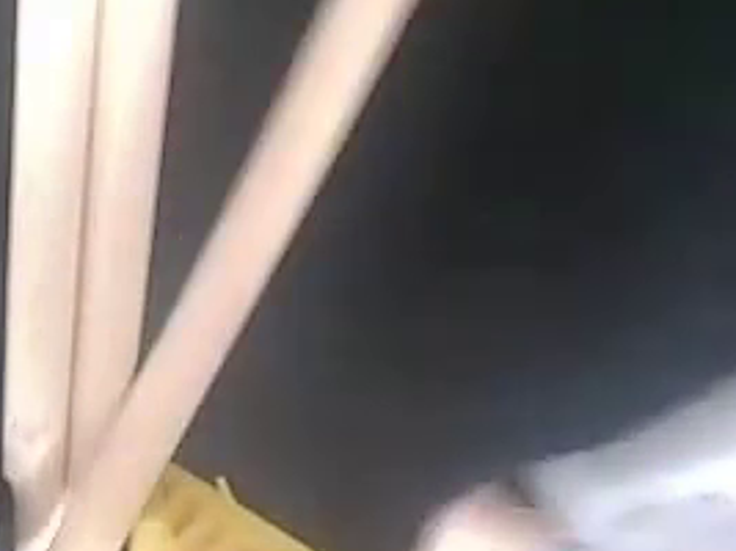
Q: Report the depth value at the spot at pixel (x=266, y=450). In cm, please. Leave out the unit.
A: 17.3
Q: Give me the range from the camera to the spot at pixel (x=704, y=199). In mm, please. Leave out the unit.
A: 173
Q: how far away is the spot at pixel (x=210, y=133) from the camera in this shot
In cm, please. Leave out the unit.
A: 14.8
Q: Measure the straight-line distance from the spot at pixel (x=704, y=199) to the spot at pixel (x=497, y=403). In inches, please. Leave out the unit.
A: 1.5
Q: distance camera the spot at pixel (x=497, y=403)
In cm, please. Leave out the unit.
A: 18.0
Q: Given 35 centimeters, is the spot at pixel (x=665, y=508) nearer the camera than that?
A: yep
